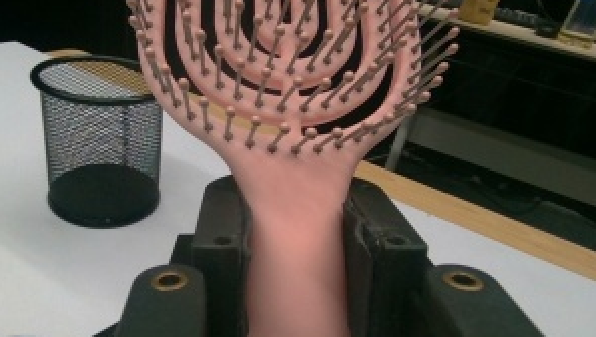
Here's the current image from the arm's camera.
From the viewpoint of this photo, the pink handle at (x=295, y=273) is 8.8 centimetres away.
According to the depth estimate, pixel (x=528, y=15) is 138.0 centimetres from the camera.
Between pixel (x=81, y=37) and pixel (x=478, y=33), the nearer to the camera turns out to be pixel (x=478, y=33).
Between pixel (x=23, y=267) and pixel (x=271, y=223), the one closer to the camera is pixel (x=271, y=223).
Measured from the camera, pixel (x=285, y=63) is 8.7 centimetres away.
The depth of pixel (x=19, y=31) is 115.6 centimetres.
